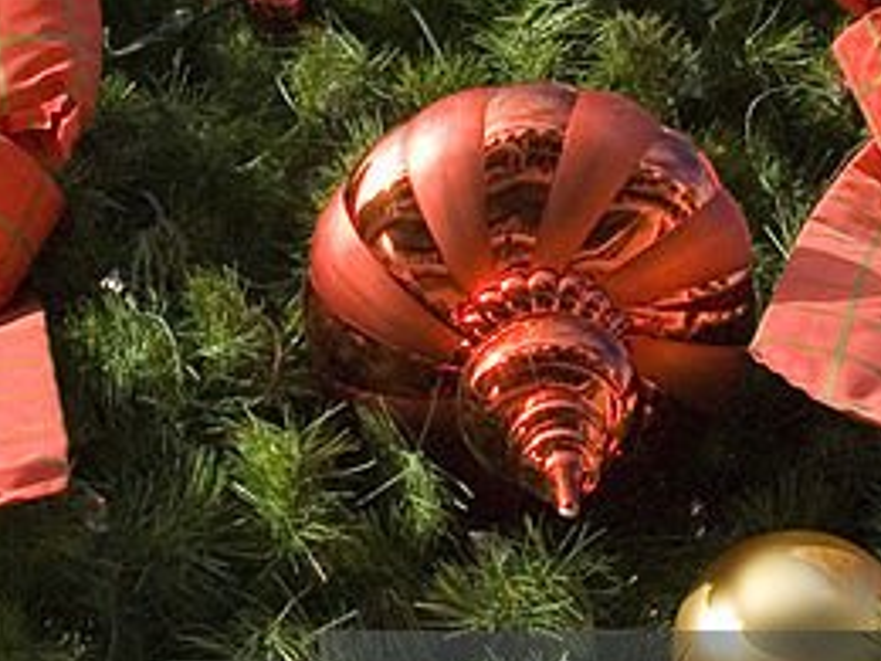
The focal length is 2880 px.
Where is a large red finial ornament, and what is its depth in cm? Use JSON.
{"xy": [533, 279], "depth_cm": 190.9}
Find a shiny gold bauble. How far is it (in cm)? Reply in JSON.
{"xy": [784, 628], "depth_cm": 180.2}
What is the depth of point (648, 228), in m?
1.939
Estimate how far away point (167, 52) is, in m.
2.318
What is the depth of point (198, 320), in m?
2.020
